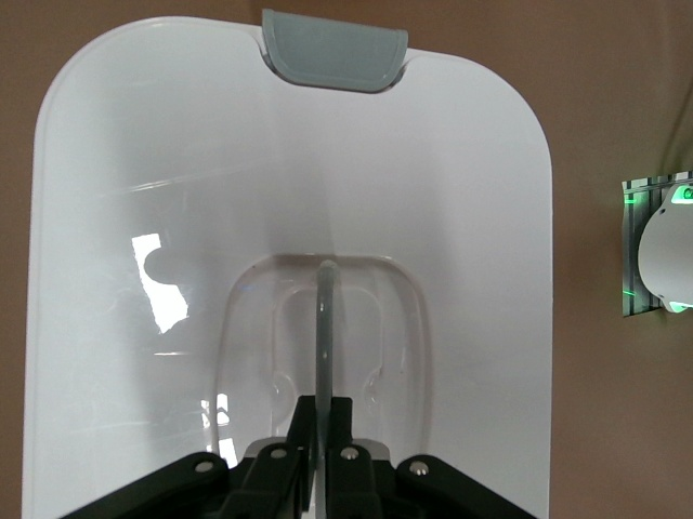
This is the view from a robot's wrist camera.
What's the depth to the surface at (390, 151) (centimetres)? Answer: approximately 20.2 cm
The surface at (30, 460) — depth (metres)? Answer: approximately 0.161 m
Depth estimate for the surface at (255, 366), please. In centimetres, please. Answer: approximately 19.3 cm
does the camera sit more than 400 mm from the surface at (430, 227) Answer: no
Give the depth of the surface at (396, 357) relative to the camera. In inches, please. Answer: approximately 8.2 in
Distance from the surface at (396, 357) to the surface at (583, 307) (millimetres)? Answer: approximately 471 mm
